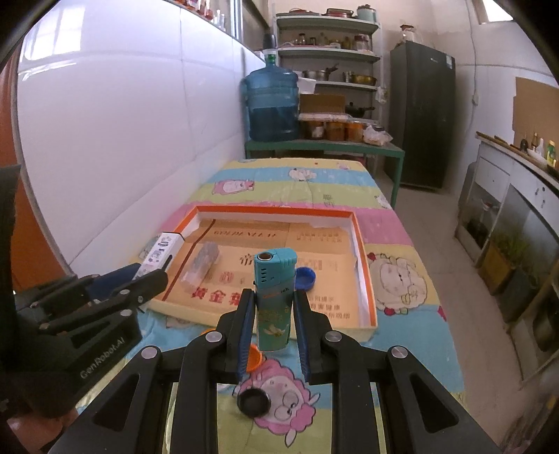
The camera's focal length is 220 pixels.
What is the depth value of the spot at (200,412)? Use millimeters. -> Roughly 40 millimeters.
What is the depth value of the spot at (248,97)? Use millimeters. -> Roughly 901 millimeters.
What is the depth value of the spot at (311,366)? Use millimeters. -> Roughly 64 millimeters.
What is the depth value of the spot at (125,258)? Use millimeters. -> Roughly 324 millimeters.
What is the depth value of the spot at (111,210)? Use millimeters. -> Roughly 288 millimeters.
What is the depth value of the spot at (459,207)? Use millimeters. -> Roughly 1253 millimeters.
